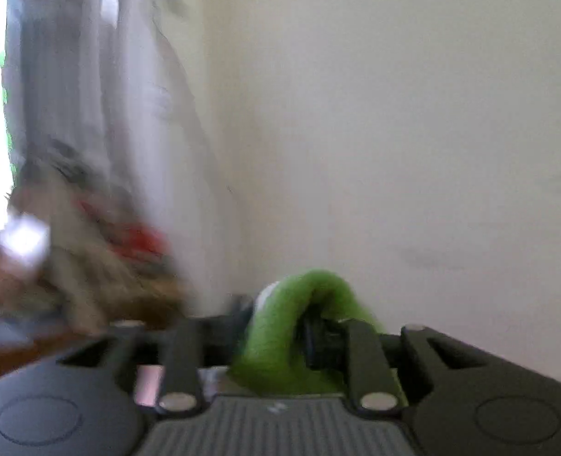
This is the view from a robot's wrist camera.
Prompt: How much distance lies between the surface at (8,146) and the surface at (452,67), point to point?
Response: The distance of the surface at (8,146) from the surface at (452,67) is about 2192 millimeters.

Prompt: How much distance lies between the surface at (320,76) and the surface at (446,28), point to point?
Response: The distance of the surface at (320,76) from the surface at (446,28) is about 269 millimeters.

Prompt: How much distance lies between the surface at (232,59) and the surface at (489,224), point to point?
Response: The distance of the surface at (232,59) from the surface at (489,224) is about 692 millimeters.

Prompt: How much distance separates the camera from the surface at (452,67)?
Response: The picture puts the surface at (452,67) at a depth of 394 millimeters.

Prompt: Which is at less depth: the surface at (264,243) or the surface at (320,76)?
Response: Looking at the surface at (264,243) and the surface at (320,76), the camera sits closer to the surface at (320,76).

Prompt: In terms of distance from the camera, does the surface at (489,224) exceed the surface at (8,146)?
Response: no

